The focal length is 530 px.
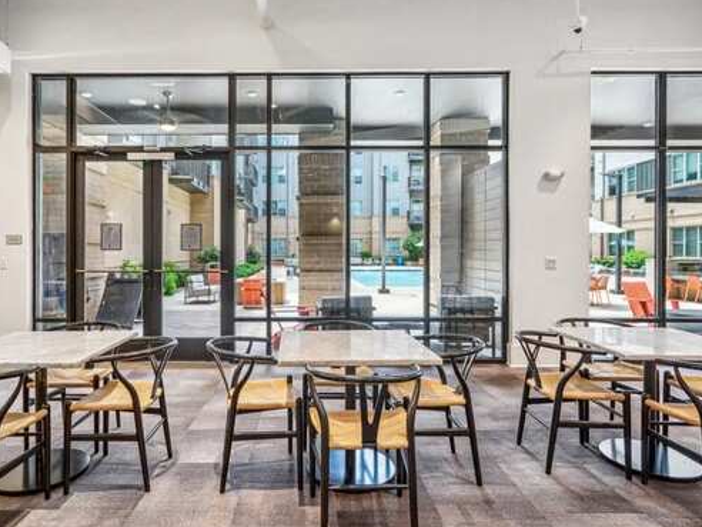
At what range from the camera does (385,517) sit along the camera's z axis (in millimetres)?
2641

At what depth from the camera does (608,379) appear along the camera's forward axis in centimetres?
363

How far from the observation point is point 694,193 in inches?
244

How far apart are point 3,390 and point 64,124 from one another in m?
3.00

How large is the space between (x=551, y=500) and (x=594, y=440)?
1112 mm

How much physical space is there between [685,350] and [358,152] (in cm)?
402

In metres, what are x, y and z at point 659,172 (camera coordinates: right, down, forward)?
(3.57, -1.05, 6.18)

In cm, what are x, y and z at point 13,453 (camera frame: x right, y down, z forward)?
(-221, 124, 346)

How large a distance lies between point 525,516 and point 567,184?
4.28m

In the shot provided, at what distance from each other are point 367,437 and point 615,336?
6.77 feet

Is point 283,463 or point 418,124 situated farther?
point 418,124

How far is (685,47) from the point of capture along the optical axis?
19.8ft

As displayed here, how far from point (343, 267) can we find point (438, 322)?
1.28 m

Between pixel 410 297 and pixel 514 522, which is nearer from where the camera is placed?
pixel 514 522

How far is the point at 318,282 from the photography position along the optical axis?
20.4 feet

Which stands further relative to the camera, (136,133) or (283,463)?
(136,133)

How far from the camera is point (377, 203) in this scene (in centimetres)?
619

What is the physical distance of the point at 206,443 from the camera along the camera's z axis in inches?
144

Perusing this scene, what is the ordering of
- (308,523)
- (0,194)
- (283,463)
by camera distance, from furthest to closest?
(0,194), (283,463), (308,523)

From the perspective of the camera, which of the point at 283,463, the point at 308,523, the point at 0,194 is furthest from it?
the point at 0,194

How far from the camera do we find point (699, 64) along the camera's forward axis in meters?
6.10

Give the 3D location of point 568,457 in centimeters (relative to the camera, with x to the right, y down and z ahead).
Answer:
(140, 125, 343)

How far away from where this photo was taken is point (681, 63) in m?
6.10
